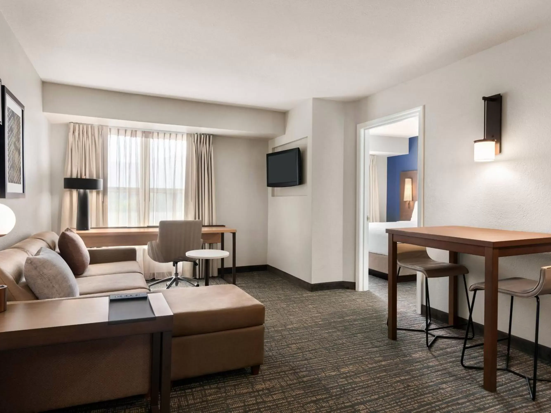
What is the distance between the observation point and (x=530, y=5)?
7.47 feet

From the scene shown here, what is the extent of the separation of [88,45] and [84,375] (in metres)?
2.60

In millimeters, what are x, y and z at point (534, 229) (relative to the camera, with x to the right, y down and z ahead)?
(1937, 170, 2641)

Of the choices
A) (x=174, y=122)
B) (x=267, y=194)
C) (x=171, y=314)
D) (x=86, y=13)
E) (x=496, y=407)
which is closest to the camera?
(x=171, y=314)

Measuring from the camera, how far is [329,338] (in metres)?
2.89

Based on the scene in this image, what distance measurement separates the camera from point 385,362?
248 centimetres

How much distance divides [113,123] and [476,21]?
4.01 meters

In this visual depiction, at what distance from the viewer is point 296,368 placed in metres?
2.37

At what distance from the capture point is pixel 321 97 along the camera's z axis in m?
4.38

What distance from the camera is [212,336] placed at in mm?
2121

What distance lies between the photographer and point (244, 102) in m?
4.67

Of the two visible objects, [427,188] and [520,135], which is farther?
[427,188]

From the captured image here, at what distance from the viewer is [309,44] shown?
9.51 feet

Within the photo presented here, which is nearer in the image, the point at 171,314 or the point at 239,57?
the point at 171,314

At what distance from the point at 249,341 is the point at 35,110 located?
3.22 metres

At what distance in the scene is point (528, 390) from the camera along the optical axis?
2.13 metres

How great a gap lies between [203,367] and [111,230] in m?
2.86

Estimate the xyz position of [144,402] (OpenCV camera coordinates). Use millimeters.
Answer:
(-736, 1102, 1955)

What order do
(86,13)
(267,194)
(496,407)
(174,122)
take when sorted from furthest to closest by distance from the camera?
(267,194) > (174,122) > (86,13) > (496,407)

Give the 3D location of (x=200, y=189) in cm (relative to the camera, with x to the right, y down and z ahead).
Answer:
(-112, -25, 518)

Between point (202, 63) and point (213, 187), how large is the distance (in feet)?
7.29

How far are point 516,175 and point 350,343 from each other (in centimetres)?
185

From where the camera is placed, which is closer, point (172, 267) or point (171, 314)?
point (171, 314)
